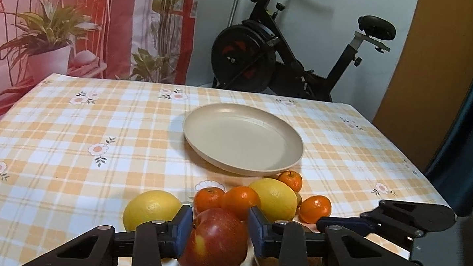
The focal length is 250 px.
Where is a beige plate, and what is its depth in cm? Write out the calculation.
Position in the image: (243, 140)
Edges: (183, 124), (301, 155)
Size in the image = sqrt((301 - 183)^2 + (155 - 124)^2) = 122 px
Real size: about 19.1 cm
Depth = focal length * real size / size in the image = 250 * 19.1 / 122 = 39.1 cm
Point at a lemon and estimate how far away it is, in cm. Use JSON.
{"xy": [150, 205], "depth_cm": 21.4}
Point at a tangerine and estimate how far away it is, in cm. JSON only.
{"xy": [239, 198], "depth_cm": 23.6}
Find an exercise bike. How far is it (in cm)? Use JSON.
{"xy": [245, 63], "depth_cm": 143.3}
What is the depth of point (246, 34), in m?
1.349
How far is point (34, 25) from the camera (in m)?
0.425
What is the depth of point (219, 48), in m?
1.524
